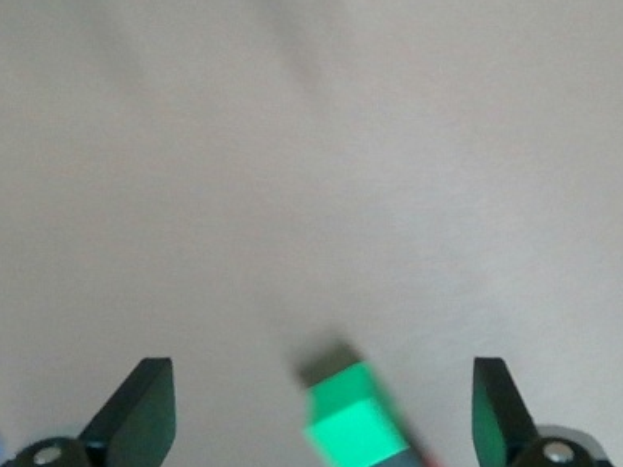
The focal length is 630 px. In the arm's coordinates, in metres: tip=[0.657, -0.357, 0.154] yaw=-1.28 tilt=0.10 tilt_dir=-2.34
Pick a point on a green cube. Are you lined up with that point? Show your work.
Green cube: at (354, 430)
Where the gripper would land: (326, 239)
Error right in the image ≈ 0.012 m
Error up in the image ≈ -0.089 m
Image right, in the arm's axes = (cos(yaw), sin(yaw)) = (cos(-1.28), sin(-1.28)) = (0.287, -0.958)
Image up, in the arm's axes = (-sin(yaw), cos(yaw)) = (0.958, 0.287)
Move = error right × image right + error up × image up = 0.012 × (0.287, -0.958) + (-0.089) × (0.958, 0.287) = (-0.082, -0.037) m
Target = tip + move = (0.657, -0.357) + (-0.082, -0.037) = (0.575, -0.394) m
Distance to move = √((-0.082)² + (-0.037)²) = 0.090 m
Lined up (within 0.02 m)? 0.090 ≥ 0.02, so no
